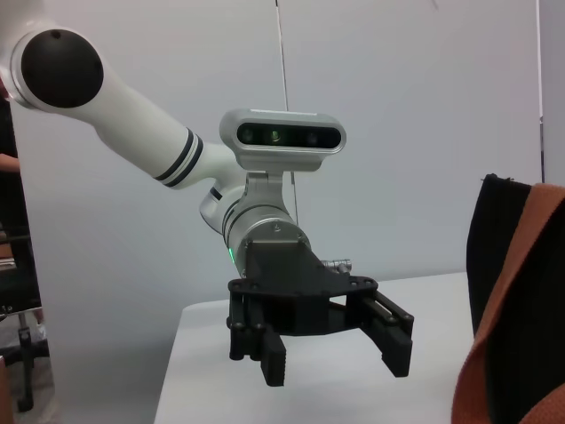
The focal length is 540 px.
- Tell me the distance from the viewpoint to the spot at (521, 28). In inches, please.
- The depth is 32.7 inches.
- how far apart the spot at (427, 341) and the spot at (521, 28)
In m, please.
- That's roughly 0.521 meters.
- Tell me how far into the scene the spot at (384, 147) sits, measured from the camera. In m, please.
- 0.844 meters.
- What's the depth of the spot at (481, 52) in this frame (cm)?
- About 83.4 centimeters from the camera.
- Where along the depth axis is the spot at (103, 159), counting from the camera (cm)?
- 80.7 centimeters from the camera.
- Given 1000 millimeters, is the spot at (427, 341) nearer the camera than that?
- Yes
